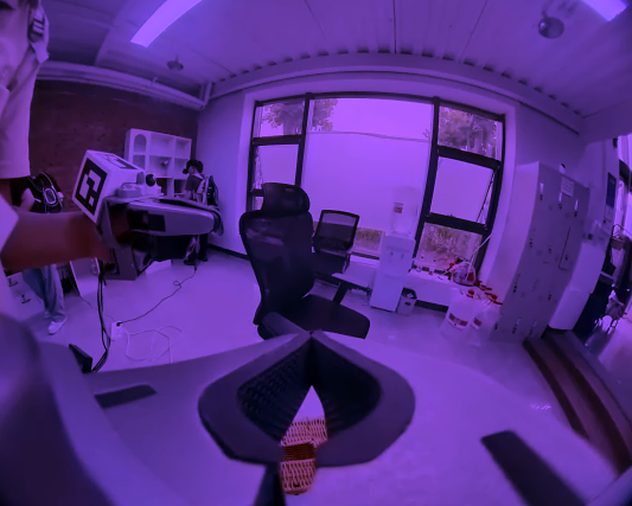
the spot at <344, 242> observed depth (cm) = 208
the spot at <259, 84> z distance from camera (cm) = 194
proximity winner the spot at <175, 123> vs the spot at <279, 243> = spot at <279, 243>
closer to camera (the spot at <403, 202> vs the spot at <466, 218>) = spot at <403, 202>
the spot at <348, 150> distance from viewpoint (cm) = 219
